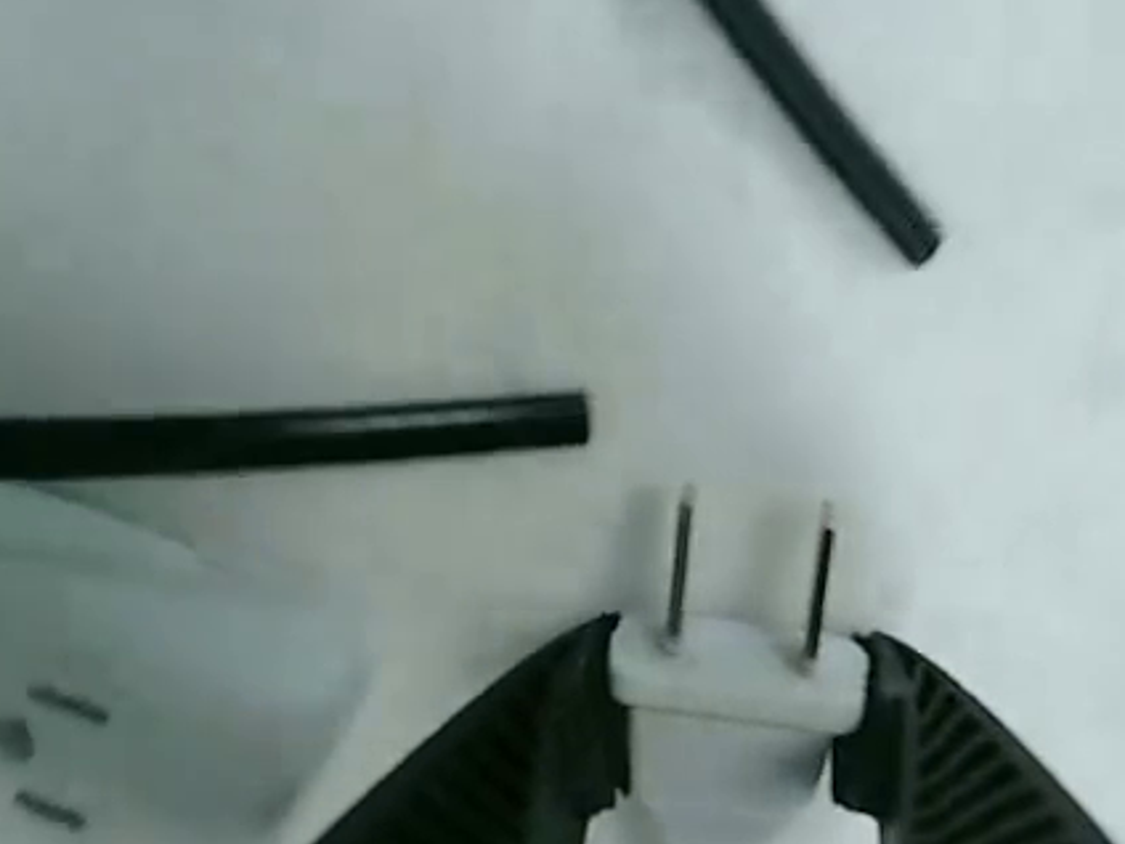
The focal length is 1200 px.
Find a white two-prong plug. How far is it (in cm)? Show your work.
Pixel: (738, 709)
Opposite edges: (611, 680), (818, 782)
Apparent size = sqrt((818 - 611)^2 + (782 - 680)^2) = 231 px
Actual size ≈ 2.5 cm
Distance = focal length * actual size / apparent size = 1200 * 2.5 / 231 = 13.0 cm
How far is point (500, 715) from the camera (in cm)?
11.3
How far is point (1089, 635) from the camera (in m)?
0.135
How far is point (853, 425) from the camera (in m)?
0.125
